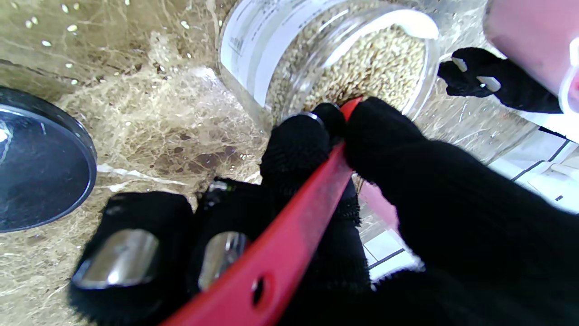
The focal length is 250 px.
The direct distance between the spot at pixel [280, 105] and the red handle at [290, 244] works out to 6.3 centimeters.
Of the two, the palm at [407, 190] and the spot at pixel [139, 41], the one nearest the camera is the palm at [407, 190].
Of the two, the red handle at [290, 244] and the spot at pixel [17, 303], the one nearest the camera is the red handle at [290, 244].
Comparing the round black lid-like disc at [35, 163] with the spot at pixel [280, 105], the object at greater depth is the round black lid-like disc at [35, 163].
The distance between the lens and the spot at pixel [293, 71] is 9.9 centimeters.
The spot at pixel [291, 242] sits 6.4 centimeters from the camera.
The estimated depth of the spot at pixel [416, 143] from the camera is 7.2 centimeters.
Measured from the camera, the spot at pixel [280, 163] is 8.1 centimeters away.
